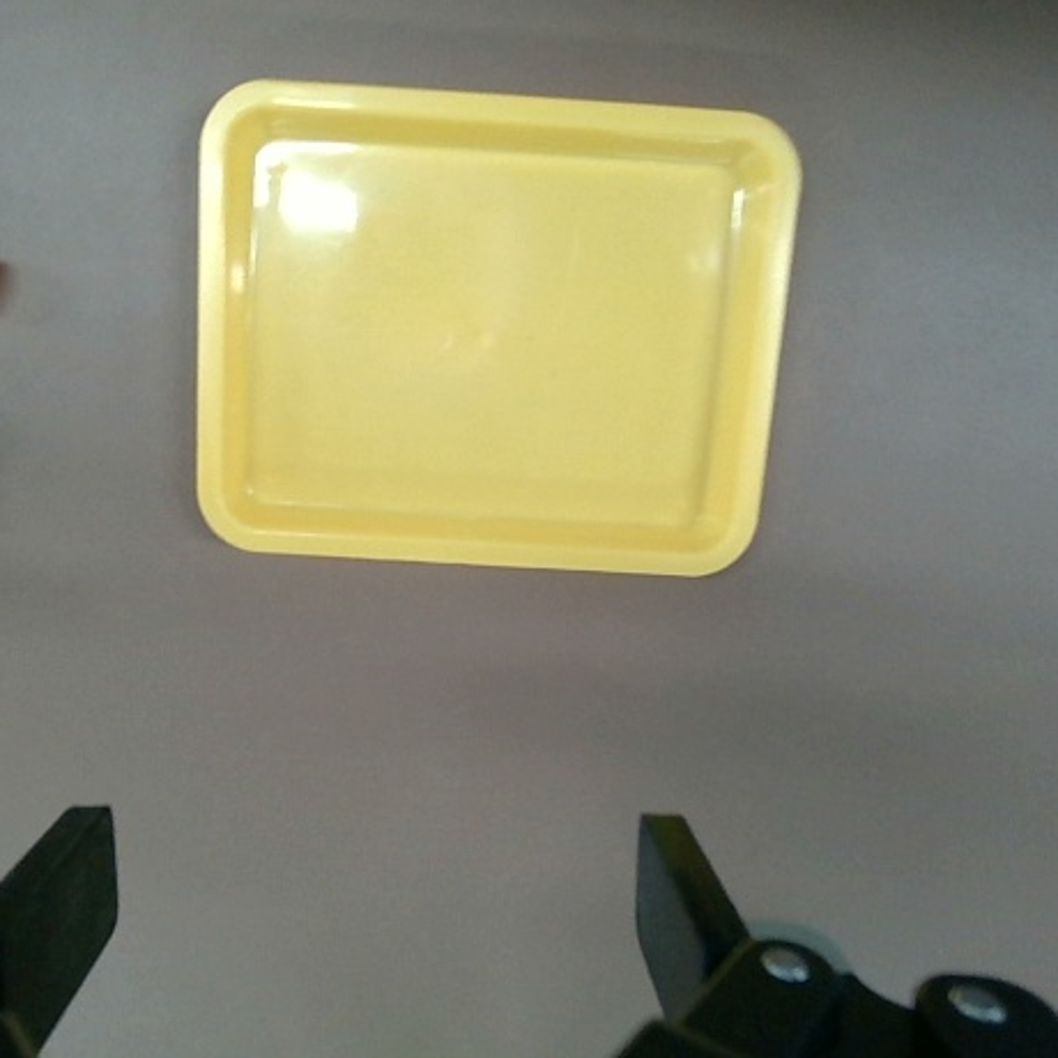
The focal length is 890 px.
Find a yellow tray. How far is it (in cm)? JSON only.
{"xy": [495, 311], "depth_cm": 53.3}
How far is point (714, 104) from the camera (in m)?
0.511
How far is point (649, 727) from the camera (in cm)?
57.9
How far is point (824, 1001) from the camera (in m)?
0.098
